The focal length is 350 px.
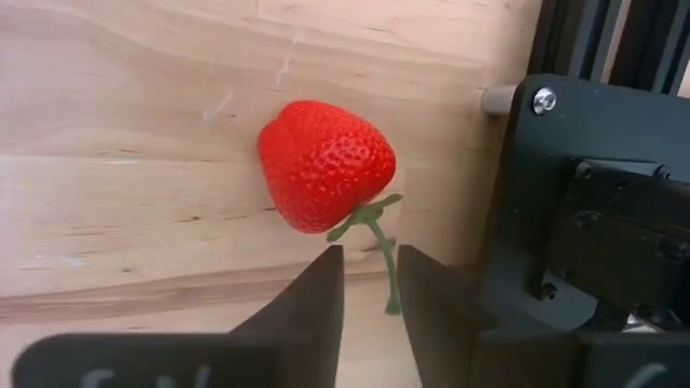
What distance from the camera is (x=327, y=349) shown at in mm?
64

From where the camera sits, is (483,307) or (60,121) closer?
(483,307)

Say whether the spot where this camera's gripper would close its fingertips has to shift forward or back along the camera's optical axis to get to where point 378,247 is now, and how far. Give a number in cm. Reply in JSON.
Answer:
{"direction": "forward", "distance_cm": 4.8}

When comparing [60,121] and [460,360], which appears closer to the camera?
[460,360]

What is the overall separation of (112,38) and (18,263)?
7.8cm

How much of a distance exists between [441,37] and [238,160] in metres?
0.094

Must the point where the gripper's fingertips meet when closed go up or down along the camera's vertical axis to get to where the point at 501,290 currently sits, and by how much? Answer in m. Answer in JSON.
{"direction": "down", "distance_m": 0.024}

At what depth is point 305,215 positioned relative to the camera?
10.7 cm

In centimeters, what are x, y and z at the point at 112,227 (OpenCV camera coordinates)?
(-7.8, 1.1, 11.8)

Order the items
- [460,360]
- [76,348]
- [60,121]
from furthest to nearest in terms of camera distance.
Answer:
[60,121] → [460,360] → [76,348]

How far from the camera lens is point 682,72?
164 mm

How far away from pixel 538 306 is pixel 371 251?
0.268 feet

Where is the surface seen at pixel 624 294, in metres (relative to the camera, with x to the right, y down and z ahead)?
(0.091, 0.032, 0.111)

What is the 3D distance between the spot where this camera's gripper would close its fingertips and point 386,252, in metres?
0.052

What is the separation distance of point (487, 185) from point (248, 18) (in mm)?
128

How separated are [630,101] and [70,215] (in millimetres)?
220

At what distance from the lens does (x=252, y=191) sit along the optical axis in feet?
0.429

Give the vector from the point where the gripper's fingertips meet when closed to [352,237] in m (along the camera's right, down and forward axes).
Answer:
(-0.006, 0.000, 0.042)

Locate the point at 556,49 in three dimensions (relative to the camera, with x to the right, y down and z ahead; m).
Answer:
(0.093, -0.064, 0.150)

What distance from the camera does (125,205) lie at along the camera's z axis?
0.117 m

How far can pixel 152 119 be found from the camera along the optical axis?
0.113 metres

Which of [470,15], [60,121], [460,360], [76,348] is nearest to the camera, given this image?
[76,348]

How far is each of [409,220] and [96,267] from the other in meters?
0.123

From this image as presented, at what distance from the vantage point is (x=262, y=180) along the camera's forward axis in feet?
0.430

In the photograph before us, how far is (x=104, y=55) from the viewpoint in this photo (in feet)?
0.341

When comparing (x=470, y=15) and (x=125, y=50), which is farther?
(x=470, y=15)

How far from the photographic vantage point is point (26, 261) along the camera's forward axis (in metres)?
0.112
